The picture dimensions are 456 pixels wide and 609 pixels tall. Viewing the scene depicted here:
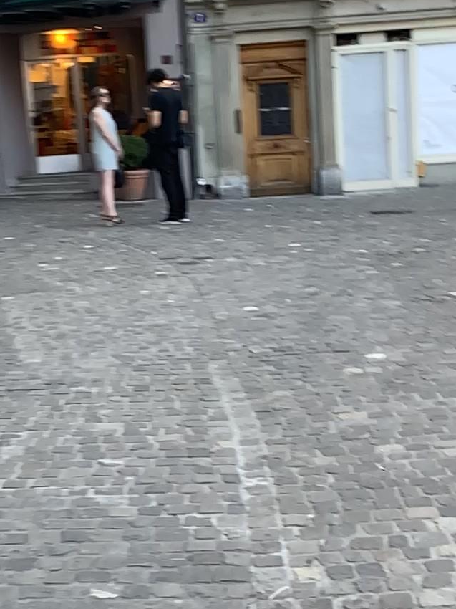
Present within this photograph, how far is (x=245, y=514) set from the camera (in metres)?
3.85

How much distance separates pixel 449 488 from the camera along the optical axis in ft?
13.0

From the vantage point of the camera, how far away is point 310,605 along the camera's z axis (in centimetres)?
315

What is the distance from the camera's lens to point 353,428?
4714 mm

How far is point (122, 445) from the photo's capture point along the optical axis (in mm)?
4637

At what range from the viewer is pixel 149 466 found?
437 centimetres

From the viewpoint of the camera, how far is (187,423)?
491cm
